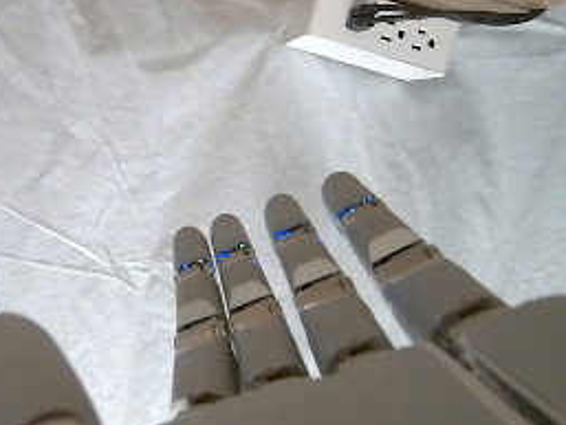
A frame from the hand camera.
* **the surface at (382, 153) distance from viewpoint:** 58.1 cm
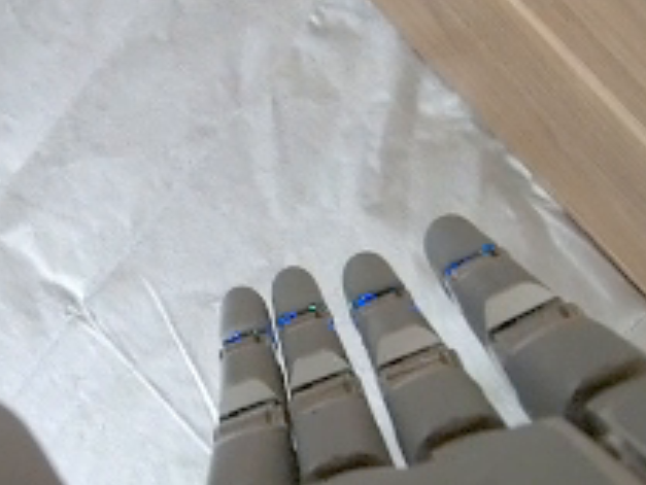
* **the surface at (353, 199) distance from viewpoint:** 55.0 cm
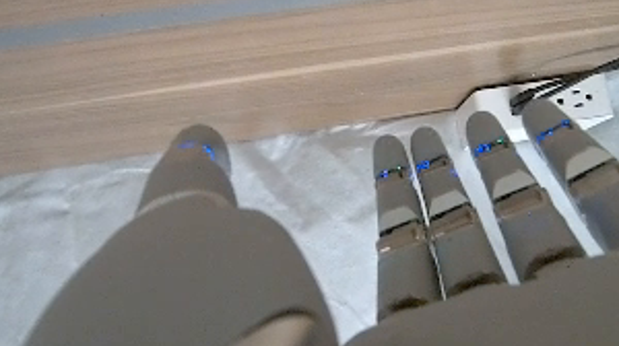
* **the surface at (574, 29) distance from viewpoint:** 33.5 cm
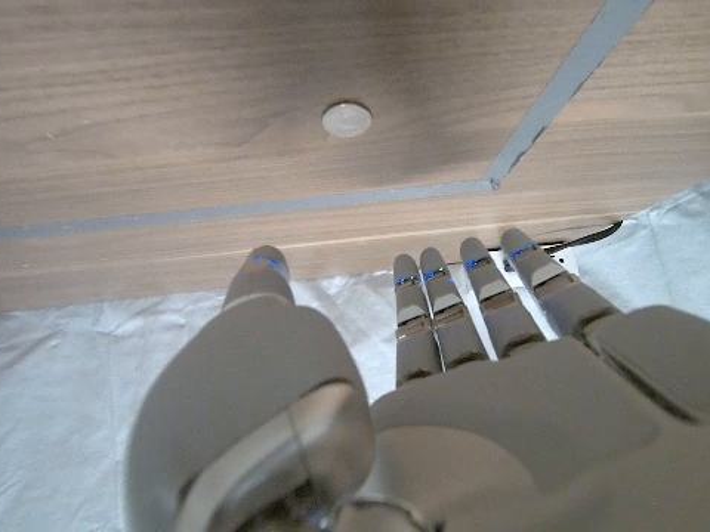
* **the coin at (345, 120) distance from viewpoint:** 16.4 cm
